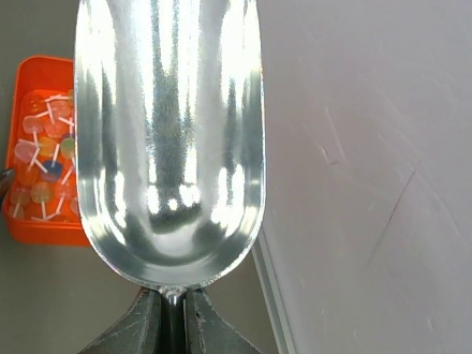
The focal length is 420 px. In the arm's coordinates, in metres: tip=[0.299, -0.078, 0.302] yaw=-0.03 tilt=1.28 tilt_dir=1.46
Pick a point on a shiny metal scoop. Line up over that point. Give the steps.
Shiny metal scoop: pixel (170, 93)
Spot straight below the gripper: (177, 289)
Offset right in the image ≈ -0.014 m
Offset up in the image ≈ 0.046 m
Image right, in the arm's axes = (cos(yaw), sin(yaw)) = (cos(-0.03), sin(-0.03)) = (1.000, -0.030)
Image up, in the arm's axes = (-sin(yaw), cos(yaw)) = (0.030, 1.000)
Move = offset right × image right + offset up × image up = -0.014 × (1.000, -0.030) + 0.046 × (0.030, 1.000) = (-0.013, 0.046) m
Goal = tip + move = (0.299, -0.078) + (-0.013, 0.046) = (0.286, -0.032) m
Length of the move = √((-0.013)² + 0.046²) = 0.048 m
Lined up to begin with (within 0.02 m)? 0.048 ≥ 0.02, so no
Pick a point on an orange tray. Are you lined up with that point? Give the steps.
Orange tray: pixel (43, 75)
Spot straight below the gripper: (177, 289)
Offset right in the image ≈ -0.090 m
Offset up in the image ≈ 0.293 m
Image right, in the arm's axes = (cos(yaw), sin(yaw)) = (cos(-0.03), sin(-0.03)) = (1.000, -0.030)
Image up, in the arm's axes = (-sin(yaw), cos(yaw)) = (0.030, 1.000)
Move = offset right × image right + offset up × image up = -0.090 × (1.000, -0.030) + 0.293 × (0.030, 1.000) = (-0.081, 0.296) m
Goal = tip + move = (0.299, -0.078) + (-0.081, 0.296) = (0.218, 0.218) m
Length of the move = √((-0.081)² + 0.296²) = 0.307 m
Lined up (within 0.02 m)? 0.307 ≥ 0.02, so no
